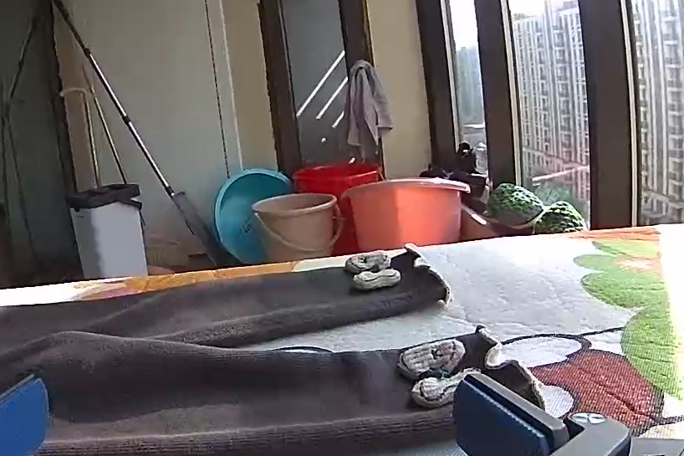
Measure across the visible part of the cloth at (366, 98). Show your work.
True size: about 38.1 cm
Endpoints: (364, 60), (371, 156)
Apparent size = sqrt((371 - 364)^2 + (156 - 60)^2) = 96 px
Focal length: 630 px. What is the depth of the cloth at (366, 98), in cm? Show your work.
Depth = focal length * true size / apparent size = 630 * 38.1 / 96 = 250.0 cm
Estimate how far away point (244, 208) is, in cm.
233.4
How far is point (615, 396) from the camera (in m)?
0.270
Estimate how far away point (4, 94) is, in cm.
229.2
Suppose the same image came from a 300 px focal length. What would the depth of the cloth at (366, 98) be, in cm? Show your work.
Depth = focal length * true size / apparent size = 300 * 38.1 / 96 = 119.1 cm
